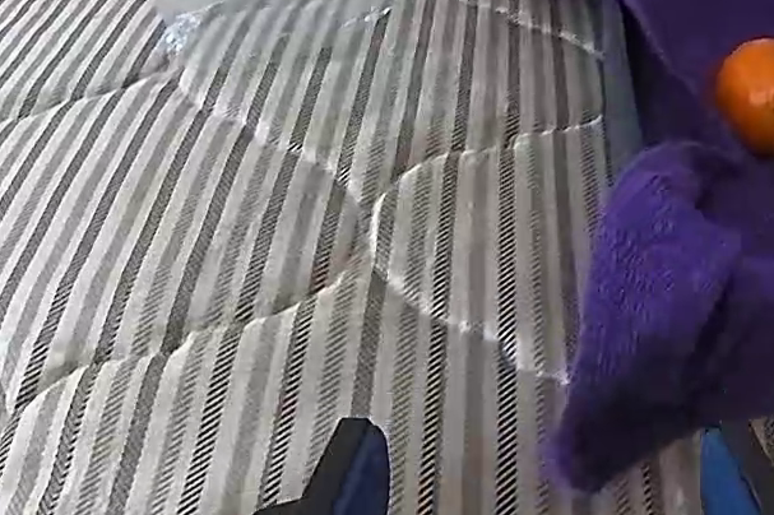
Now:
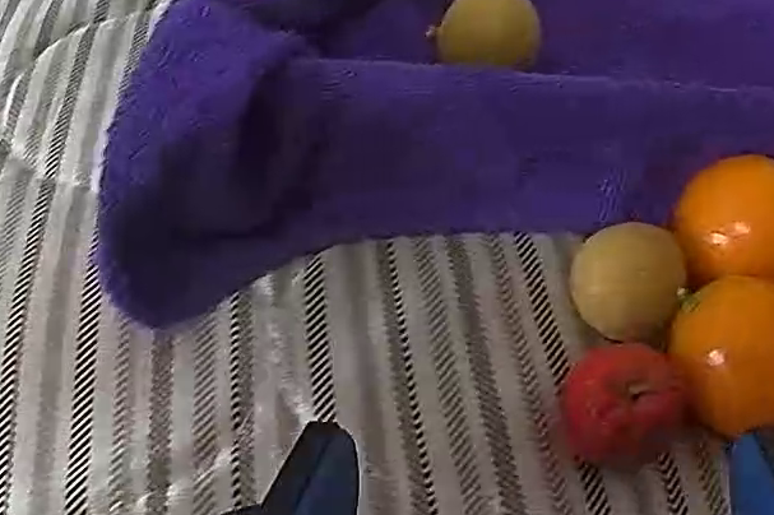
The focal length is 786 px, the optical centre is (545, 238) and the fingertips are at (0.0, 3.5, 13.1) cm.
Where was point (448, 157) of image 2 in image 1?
out of view
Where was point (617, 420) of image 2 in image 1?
out of view
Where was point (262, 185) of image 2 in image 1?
[696, 372]
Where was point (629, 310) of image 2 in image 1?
out of view
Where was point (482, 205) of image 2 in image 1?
out of view
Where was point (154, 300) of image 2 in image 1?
[601, 474]
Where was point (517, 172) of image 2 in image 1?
out of view
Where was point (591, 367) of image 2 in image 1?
out of view
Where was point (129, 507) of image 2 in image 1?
out of view
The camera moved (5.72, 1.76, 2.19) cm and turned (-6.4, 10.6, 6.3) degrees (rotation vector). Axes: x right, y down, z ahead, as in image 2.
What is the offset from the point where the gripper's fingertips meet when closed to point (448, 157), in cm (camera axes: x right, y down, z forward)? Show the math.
Match in image 1: out of view, so can't triangulate
Depth by eye ≈ 15.7 cm
Right of the camera = (x − centre x) × depth / focal length = (448 − 545) × 15.7 / 786 = -1.9 cm
Down from the camera = (y − centre y) × depth / focal length = (157 − 238) × 15.7 / 786 = -1.6 cm
From the fingertips = (right, down, depth) − fingertips = (-1.9, -1.6, 15.7) − (0.0, 3.5, 13.1) = (-1.9, -5.1, 2.6) cm
Between the fingers? no
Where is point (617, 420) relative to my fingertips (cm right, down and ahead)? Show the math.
Match in image 1: out of view, so can't triangulate
Depth by eye ≈ 13.2 cm
Right of the camera = (x − centre x) × depth / focal length = (617 − 545) × 13.2 / 786 = 1.2 cm
Down from the camera = (y − centre y) × depth / focal length = (420 − 238) × 13.2 / 786 = 3.1 cm
From the fingertips = (right, down, depth) − fingertips = (1.2, 3.1, 13.2) − (0.0, 3.5, 13.1) = (1.2, -0.4, 0.1) cm
Between the fingers? yes
